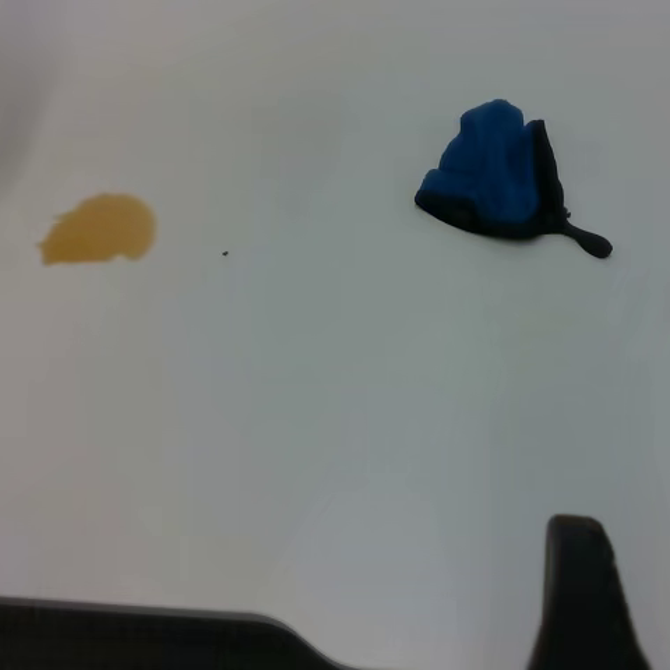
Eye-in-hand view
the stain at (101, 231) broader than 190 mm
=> No
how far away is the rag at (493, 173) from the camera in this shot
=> 59.9 cm from the camera.
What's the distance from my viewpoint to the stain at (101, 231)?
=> 61.0 cm.
